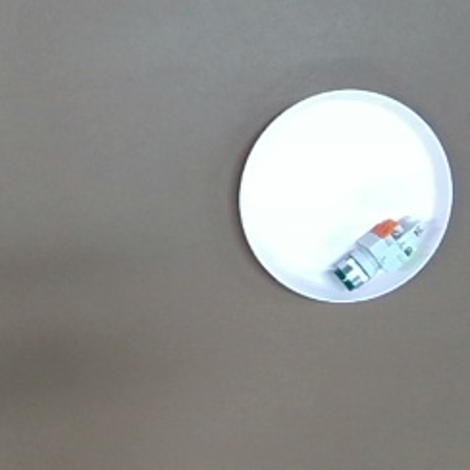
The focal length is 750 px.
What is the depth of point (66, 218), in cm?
66.5
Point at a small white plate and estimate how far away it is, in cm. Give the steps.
Location: (347, 160)
Edge pixels: (239, 196), (451, 196)
Size in pixels = 451 - 239 = 212 px
True size ≈ 18.5 cm
Distance from the camera = focal length * true size / size in pixels = 750 * 18.5 / 212 = 65.4 cm
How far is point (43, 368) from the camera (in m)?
0.683
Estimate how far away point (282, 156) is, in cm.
65.1
